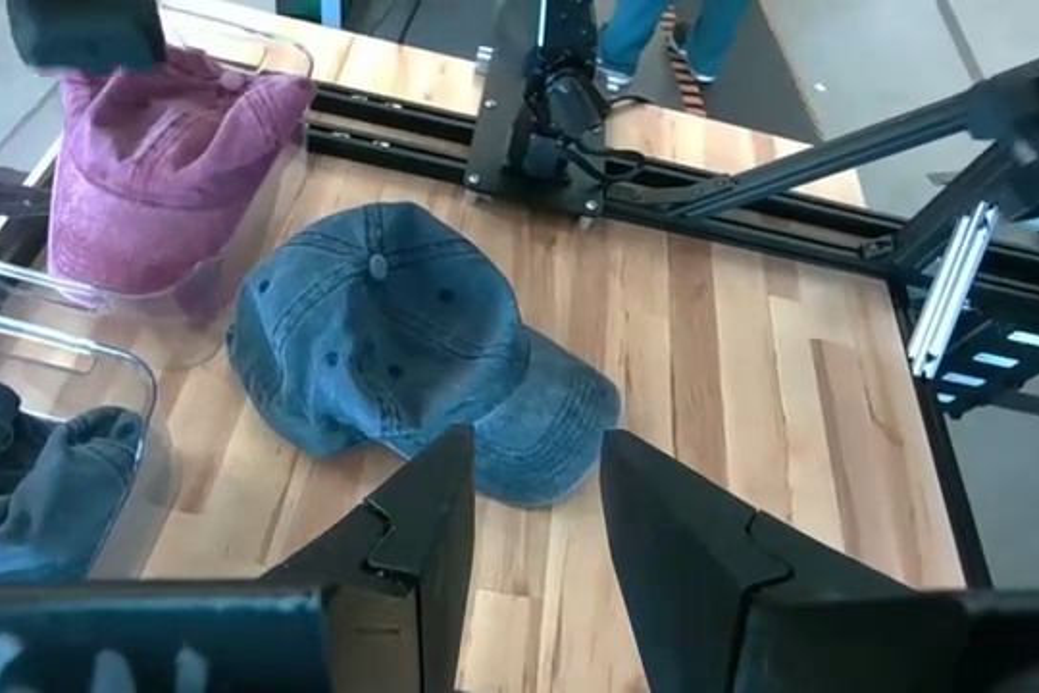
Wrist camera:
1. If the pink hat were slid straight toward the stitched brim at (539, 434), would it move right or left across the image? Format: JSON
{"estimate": "right"}
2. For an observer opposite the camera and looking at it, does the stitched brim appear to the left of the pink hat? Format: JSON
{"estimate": "yes"}
